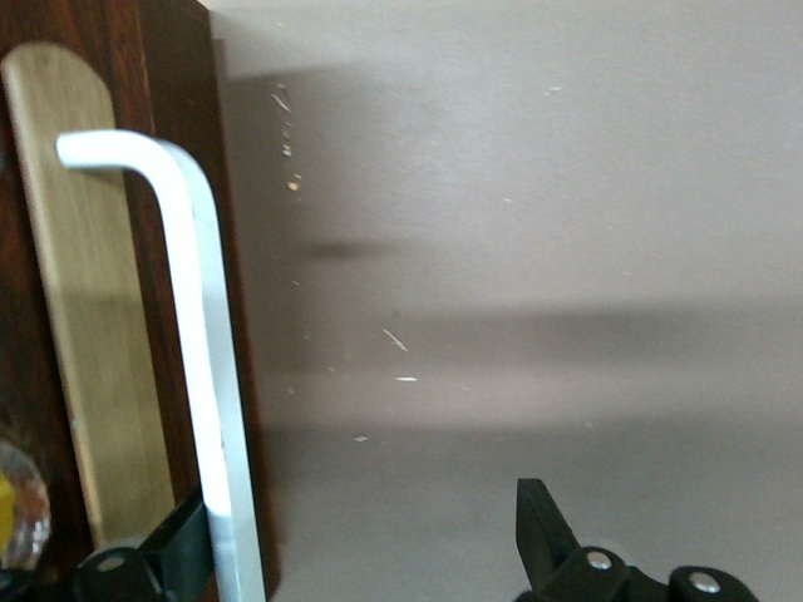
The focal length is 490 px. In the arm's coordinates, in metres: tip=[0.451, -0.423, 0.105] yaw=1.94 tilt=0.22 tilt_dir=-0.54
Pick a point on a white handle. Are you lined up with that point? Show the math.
White handle: at (177, 178)
Where the gripper would land: (421, 373)
Offset right in the picture ≈ -0.040 m
Offset up in the picture ≈ 0.101 m
Picture right, in the arm's axes = (cos(yaw), sin(yaw)) = (cos(1.94), sin(1.94)) = (-0.361, 0.933)
Picture up, in the arm's axes = (-sin(yaw), cos(yaw)) = (-0.933, -0.361)
Move = offset right × picture right + offset up × picture up = -0.040 × (-0.361, 0.933) + 0.101 × (-0.933, -0.361) = (-0.080, -0.074) m
New position = tip + move = (0.451, -0.423) + (-0.080, -0.074) = (0.371, -0.497) m
Length of the move = √((-0.080)² + (-0.074)²) = 0.109 m
Lined up (within 0.02 m)? 0.109 ≥ 0.02, so no
